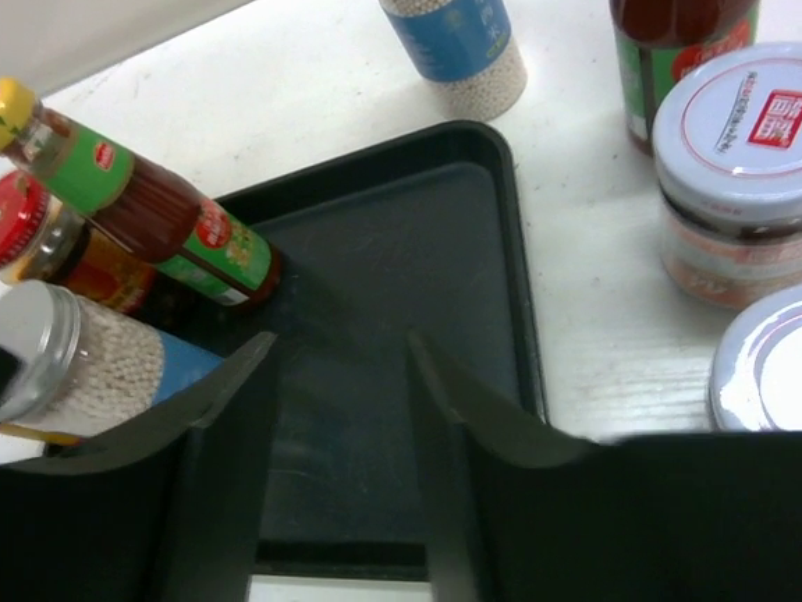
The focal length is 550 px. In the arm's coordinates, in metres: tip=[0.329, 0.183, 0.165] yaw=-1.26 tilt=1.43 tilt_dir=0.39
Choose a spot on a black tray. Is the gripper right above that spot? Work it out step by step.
Black tray: pixel (400, 233)
Spot straight below the gripper: (498, 450)
Gap right in the image ≈ -0.041 m
Gap up in the image ≈ 0.134 m
Image right, in the arm's axes = (cos(yaw), sin(yaw)) = (cos(-1.26), sin(-1.26)) = (0.306, -0.952)
Image up, in the arm's axes = (-sin(yaw), cos(yaw)) = (0.952, 0.306)
Move = gap right × image right + gap up × image up = -0.041 × (0.306, -0.952) + 0.134 × (0.952, 0.306) = (0.115, 0.080) m
Target = tip + move = (0.329, 0.183) + (0.115, 0.080) = (0.444, 0.263) m
Distance to move = √(0.115² + 0.080²) = 0.140 m
Lined up (within 0.02 m)? 0.140 ≥ 0.02, so no
